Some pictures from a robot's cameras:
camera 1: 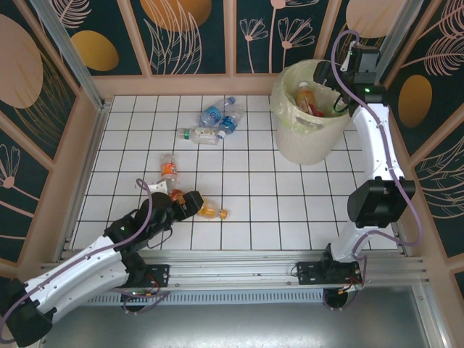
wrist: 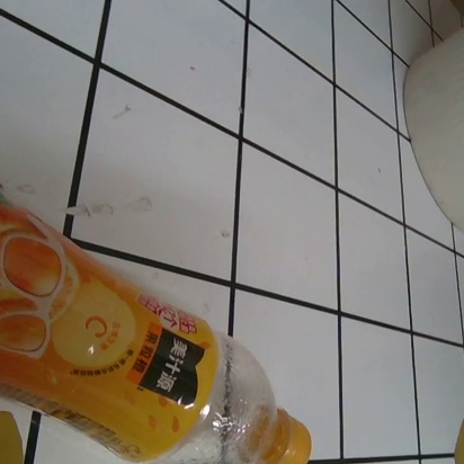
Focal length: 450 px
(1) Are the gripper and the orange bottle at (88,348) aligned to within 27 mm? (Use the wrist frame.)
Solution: no
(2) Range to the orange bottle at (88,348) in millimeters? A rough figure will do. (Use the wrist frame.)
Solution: 139 mm
